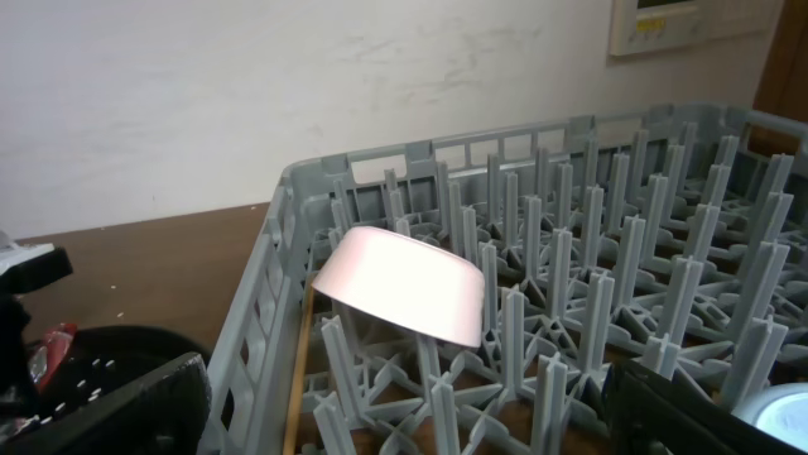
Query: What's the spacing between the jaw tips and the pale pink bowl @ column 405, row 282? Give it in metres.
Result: 0.140 meters
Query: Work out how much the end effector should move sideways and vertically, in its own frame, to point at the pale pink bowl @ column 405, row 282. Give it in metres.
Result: right: 0.002 meters and down: 0.056 meters
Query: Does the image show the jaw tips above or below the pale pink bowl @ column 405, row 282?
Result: below
